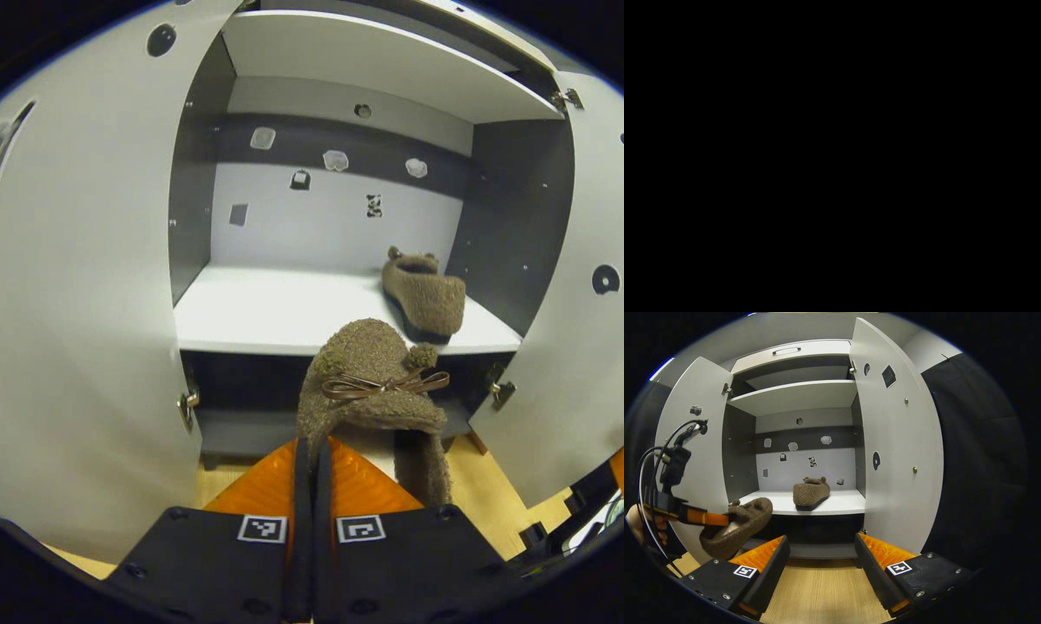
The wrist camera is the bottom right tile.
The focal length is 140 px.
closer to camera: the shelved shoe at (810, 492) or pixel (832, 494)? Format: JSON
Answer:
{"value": "shelved shoe at (810, 492)"}
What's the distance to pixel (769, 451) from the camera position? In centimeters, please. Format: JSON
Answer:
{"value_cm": 67.0}
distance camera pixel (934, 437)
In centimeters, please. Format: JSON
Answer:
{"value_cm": 11.6}
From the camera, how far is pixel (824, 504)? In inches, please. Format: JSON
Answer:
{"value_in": 18.6}
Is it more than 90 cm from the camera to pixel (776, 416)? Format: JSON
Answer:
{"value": false}
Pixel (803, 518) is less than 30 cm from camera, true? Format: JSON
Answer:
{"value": false}
